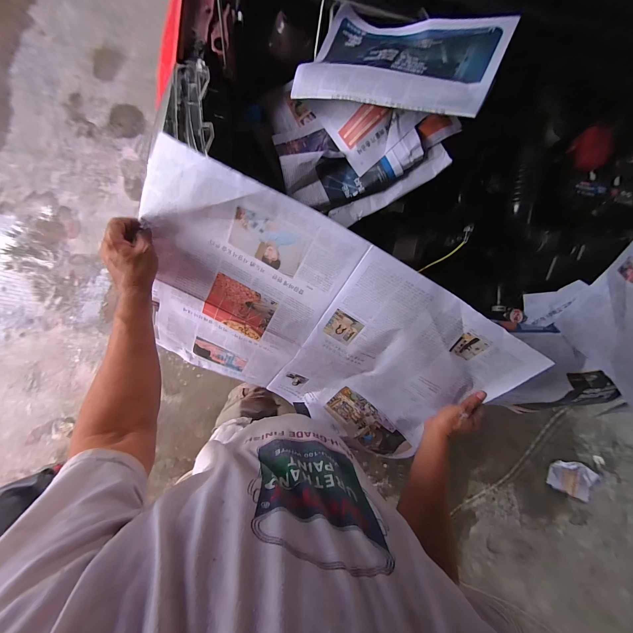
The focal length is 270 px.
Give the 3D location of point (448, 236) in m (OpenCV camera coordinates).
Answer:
(0.392, -0.238, 0.790)

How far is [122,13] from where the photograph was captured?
1.505 m

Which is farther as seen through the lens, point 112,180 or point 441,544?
point 112,180

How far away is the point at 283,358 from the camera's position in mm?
620

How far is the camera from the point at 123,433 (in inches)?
13.81

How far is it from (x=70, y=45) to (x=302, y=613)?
2457mm

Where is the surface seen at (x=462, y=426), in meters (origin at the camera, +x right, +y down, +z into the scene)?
(0.281, 0.211, 0.514)

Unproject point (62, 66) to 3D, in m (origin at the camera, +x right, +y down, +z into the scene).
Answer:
(-1.348, -1.327, 1.414)

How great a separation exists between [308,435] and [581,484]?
1.983 meters

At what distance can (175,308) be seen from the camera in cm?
56.9

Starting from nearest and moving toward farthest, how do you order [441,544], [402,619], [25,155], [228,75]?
1. [402,619]
2. [441,544]
3. [228,75]
4. [25,155]

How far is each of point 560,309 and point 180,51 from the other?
1038 mm

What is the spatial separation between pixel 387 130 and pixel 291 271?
420 millimetres

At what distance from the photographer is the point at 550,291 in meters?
0.716

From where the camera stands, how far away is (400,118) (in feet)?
1.996

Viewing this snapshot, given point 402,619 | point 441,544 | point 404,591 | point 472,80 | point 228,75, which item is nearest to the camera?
point 402,619

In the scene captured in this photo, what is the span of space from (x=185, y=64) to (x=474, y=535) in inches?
86.56

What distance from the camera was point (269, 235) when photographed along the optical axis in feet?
1.515

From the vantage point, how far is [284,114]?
2.169 feet

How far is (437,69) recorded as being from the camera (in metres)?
0.535

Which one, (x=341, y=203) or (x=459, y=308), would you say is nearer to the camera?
(x=459, y=308)

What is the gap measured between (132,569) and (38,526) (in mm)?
97
